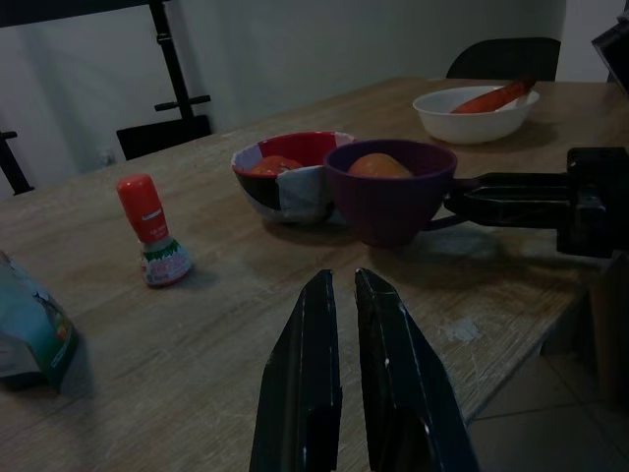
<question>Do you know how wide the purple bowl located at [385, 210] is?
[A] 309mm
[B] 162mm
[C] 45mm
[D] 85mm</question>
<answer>[D]</answer>
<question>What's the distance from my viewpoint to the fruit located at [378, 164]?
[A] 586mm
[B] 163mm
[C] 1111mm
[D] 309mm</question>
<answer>[D]</answer>
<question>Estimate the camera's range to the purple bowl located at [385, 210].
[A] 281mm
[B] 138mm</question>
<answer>[A]</answer>
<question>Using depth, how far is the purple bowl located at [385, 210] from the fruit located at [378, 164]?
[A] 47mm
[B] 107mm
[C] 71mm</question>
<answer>[A]</answer>
